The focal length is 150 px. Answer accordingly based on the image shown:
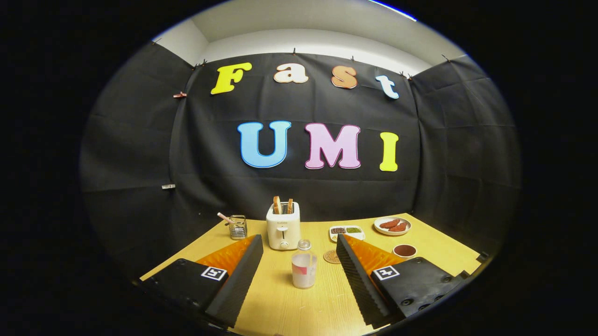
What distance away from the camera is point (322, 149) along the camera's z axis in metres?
0.900

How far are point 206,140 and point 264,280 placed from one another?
0.904m

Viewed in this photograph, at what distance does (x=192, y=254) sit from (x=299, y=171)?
73.9 cm

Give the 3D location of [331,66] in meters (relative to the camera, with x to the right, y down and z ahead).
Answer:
(0.225, -0.982, 0.898)

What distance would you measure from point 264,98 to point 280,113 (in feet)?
0.559

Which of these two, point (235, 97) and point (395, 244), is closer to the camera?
point (395, 244)

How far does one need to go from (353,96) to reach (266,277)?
1250 millimetres

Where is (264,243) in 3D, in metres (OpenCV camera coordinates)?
(-0.162, 0.334, 0.565)

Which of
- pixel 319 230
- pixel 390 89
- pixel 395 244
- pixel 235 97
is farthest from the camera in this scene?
pixel 390 89

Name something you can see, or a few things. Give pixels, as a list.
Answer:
- table [289,307]

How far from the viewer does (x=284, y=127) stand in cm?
87.1

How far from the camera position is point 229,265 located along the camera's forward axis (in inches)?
3.15

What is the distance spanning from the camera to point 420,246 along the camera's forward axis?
0.429 metres

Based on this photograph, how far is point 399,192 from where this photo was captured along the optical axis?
1.006m

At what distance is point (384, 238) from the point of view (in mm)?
569

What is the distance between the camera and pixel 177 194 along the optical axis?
76.0 centimetres

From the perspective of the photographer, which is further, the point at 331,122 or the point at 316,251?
the point at 331,122

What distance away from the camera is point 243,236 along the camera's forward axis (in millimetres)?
573
